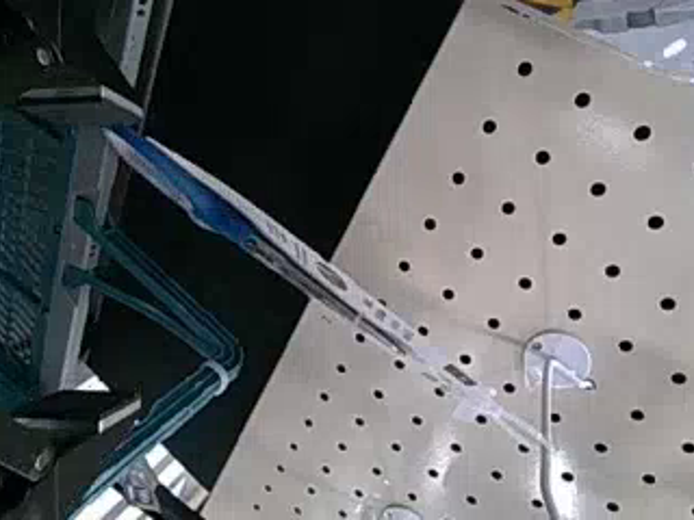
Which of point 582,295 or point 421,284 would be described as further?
point 421,284

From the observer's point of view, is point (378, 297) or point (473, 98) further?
point (378, 297)

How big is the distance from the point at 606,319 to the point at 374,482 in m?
0.194

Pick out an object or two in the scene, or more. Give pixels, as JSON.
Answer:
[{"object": "basket", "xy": [63, 326]}]

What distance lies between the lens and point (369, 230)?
268mm

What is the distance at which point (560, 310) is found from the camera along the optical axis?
24.1 centimetres

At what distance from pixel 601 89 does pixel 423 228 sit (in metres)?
0.104

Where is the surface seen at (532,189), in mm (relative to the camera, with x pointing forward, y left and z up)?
(228, -91, 34)

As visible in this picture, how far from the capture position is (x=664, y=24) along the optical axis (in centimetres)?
12.3

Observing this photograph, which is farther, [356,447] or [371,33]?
[356,447]

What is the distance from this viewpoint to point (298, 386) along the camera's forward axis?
32.6 cm

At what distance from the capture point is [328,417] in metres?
0.326

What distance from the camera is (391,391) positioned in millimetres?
298

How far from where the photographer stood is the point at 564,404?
257 mm

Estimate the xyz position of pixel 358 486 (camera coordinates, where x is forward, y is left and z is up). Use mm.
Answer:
(336, -9, -163)

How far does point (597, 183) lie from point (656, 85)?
0.046 meters

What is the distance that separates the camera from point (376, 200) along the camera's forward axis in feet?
0.857

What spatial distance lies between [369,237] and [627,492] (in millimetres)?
205
